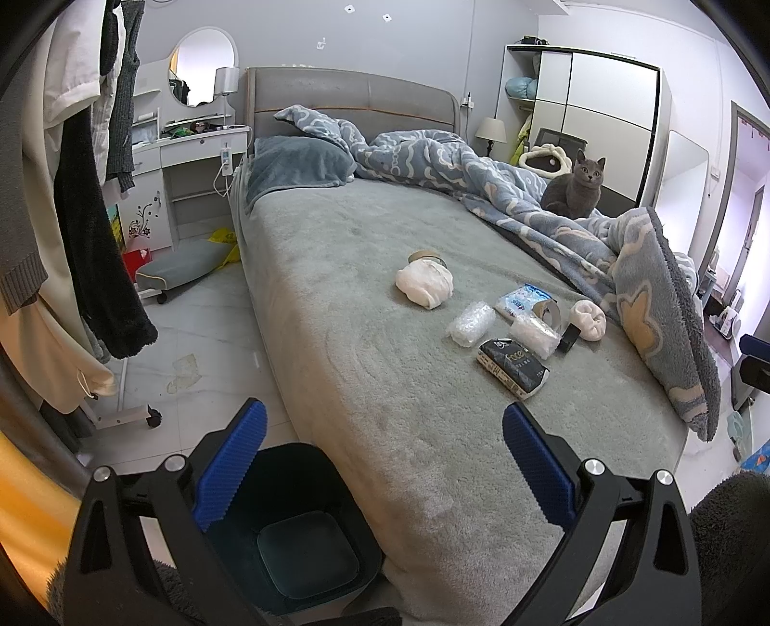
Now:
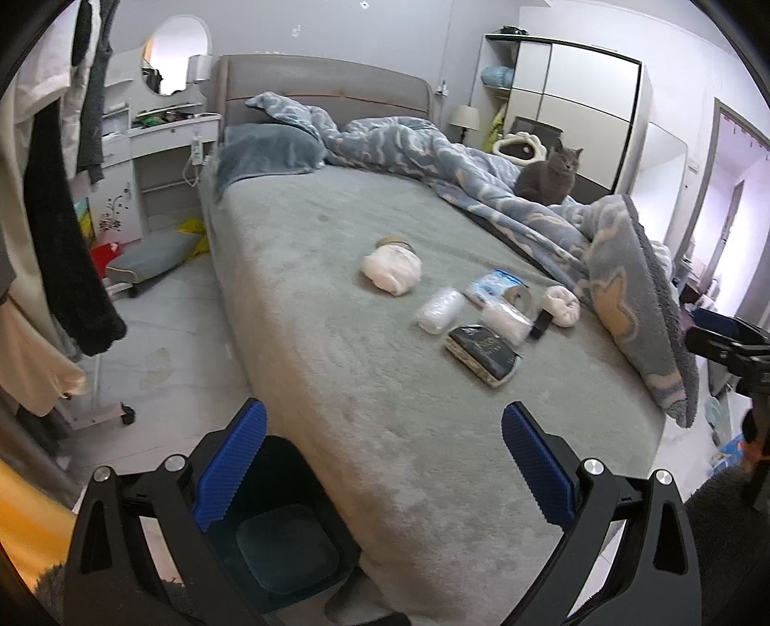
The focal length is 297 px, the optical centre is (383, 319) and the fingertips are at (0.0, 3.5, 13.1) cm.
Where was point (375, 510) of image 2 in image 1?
[404, 516]
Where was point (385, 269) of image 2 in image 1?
[418, 283]
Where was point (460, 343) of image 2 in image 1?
[491, 356]
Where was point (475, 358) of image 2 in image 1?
[506, 371]
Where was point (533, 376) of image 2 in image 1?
[560, 389]
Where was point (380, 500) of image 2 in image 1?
[410, 506]
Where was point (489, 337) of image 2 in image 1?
[519, 351]
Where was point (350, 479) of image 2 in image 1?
[380, 486]
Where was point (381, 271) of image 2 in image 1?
[414, 285]
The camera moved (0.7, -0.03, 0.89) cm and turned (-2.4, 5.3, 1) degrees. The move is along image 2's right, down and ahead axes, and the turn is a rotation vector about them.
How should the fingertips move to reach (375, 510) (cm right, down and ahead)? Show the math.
In image 1: (404, 516)
Lens distortion: too large to triangulate
Depth ≈ 19.9 cm
Right of the camera ≈ -0.6 cm
Down from the camera ≈ 15.1 cm
Offset = (right, down, depth) - fingertips = (-0.6, 15.1, 19.9) - (0.0, 3.5, 13.1) = (-0.6, 11.6, 6.8) cm
Between the fingers? no
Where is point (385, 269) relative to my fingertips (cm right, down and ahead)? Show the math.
In image 1: (418, 283)
Lens distortion: small
With the camera's turn undone = (418, 283) rotated by (2.4, -5.3, -1) degrees = (390, 270)
Shift in x = 390 - 385 = 5 px, too small to triangulate
Depth ≈ 36.5 cm
Right of the camera = (x - centre x) * depth / focal length = (385 - 383) * 36.5 / 297 = 0.2 cm
Down from the camera = (y - centre y) * depth / focal length = (269 - 319) * 36.5 / 297 = -6.1 cm
Offset = (right, down, depth) - fingertips = (0.2, -6.1, 36.5) - (0.0, 3.5, 13.1) = (0.2, -9.6, 23.4) cm
Between the fingers? no
